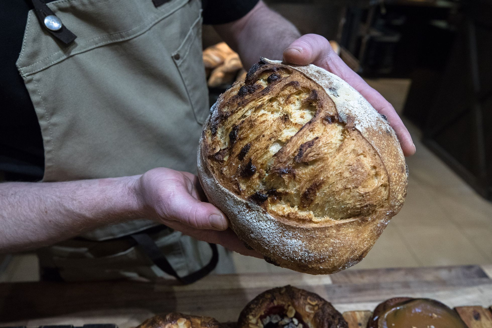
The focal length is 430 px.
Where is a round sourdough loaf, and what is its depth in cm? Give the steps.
Pixel: (301, 167)
Edge pixels: (232, 88), (370, 247)
Size in the image = sqrt((370 - 232)^2 + (247 - 88)^2) = 211 px
Physical size: about 21.5 cm
Depth = focal length * physical size / size in the image = 430 * 21.5 / 211 = 43.8 cm
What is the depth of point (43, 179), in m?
0.536
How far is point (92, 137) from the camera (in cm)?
52.2
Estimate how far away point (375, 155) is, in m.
0.430
